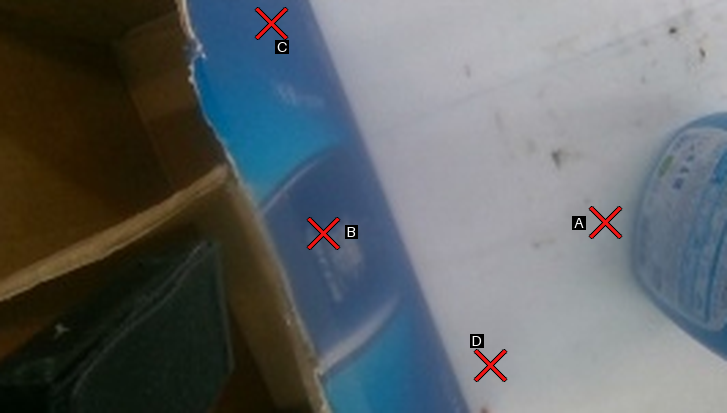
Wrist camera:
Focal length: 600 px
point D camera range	28.9 centimetres
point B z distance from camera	17.1 centimetres
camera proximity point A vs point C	point C
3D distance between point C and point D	18.9 centimetres
